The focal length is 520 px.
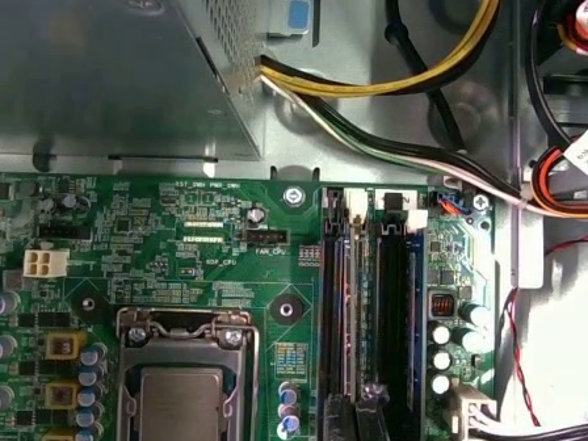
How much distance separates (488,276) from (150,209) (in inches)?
5.26

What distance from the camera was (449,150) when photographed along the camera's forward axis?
210 mm

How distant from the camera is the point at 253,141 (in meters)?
0.178

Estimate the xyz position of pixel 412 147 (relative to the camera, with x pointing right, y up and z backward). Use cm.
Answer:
(4.6, 2.8, -20.0)

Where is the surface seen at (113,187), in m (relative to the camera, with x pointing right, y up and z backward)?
(-0.070, 0.013, -0.204)

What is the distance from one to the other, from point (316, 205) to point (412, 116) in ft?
0.183

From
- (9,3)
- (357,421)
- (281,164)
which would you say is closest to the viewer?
(9,3)

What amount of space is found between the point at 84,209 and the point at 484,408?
163 mm

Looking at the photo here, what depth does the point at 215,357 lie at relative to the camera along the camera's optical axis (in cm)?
19.5

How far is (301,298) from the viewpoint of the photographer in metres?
0.200

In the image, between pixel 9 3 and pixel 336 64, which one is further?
pixel 336 64

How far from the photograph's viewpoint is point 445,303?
193 millimetres

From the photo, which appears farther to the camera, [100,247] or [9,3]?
[100,247]

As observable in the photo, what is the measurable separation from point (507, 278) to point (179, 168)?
0.139 meters

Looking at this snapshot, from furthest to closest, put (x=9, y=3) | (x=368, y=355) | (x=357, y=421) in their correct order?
(x=368, y=355)
(x=357, y=421)
(x=9, y=3)

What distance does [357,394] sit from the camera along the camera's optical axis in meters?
0.189

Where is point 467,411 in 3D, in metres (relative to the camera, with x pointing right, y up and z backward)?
(0.059, -0.065, -0.174)

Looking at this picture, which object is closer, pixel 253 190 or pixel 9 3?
pixel 9 3

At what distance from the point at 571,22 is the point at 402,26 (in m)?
0.072

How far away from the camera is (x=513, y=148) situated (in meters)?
0.209

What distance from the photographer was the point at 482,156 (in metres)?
0.211

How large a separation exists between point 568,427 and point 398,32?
15.9cm

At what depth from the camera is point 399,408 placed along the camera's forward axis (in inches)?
7.28
